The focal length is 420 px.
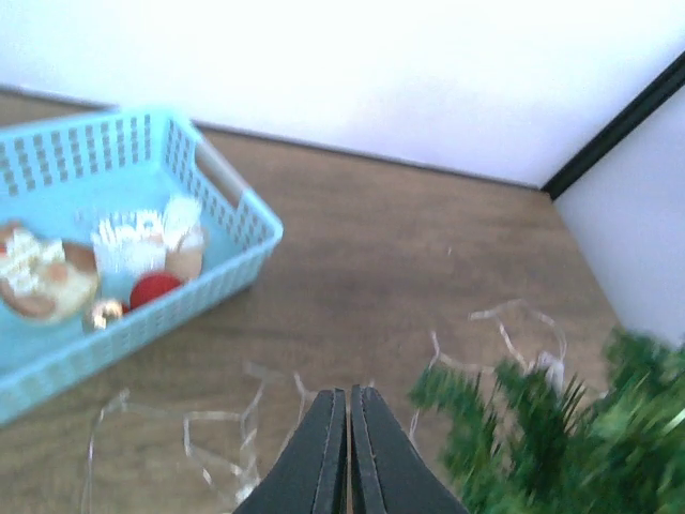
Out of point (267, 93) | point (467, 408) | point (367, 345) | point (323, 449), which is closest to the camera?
point (323, 449)

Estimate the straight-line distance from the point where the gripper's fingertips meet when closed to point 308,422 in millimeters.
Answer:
22

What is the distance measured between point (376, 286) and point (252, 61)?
1.088 ft

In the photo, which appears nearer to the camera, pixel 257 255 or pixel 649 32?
pixel 257 255

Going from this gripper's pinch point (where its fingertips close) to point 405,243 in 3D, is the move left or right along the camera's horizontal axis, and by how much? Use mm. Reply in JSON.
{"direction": "right", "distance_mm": 81}

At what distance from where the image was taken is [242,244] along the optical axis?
0.450 m

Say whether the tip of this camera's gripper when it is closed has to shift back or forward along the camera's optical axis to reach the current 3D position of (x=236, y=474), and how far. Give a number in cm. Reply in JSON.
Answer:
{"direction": "forward", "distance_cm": 25.3}

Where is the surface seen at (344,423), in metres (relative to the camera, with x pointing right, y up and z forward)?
(0.000, -0.030, 0.076)

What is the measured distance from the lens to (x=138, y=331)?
0.338m

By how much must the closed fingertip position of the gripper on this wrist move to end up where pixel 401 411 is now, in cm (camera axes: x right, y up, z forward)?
(5.7, -12.4, 34.4)

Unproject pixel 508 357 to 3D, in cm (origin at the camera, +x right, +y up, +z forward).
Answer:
(20.9, -12.4, 53.9)

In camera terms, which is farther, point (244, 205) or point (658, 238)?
point (658, 238)

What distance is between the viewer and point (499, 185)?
2.546 ft

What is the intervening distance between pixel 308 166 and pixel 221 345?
0.997 ft

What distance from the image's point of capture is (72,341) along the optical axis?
35.5 centimetres

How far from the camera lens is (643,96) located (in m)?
0.700

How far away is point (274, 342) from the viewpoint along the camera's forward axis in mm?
430

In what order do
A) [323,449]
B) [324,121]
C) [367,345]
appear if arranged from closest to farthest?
[323,449] < [367,345] < [324,121]

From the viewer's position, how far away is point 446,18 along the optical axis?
540 mm

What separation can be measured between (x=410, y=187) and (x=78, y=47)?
0.474m

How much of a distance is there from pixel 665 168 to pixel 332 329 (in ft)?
2.053

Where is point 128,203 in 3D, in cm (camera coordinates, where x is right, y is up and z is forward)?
(-23.7, 6.2, 45.3)

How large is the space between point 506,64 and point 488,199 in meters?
0.219

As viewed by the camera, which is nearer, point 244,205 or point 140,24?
point 244,205

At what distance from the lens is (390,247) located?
57.4 centimetres

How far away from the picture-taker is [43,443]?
12.27 inches

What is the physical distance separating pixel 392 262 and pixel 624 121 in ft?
1.706
